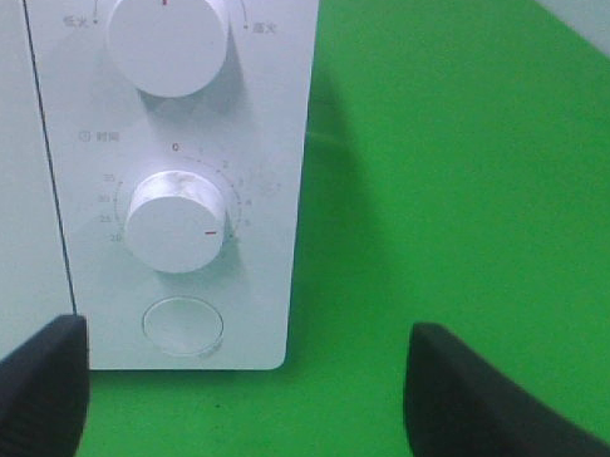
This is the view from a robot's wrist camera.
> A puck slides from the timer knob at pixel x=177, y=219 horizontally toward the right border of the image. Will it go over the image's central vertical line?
yes
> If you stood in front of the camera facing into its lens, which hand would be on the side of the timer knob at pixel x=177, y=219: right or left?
right
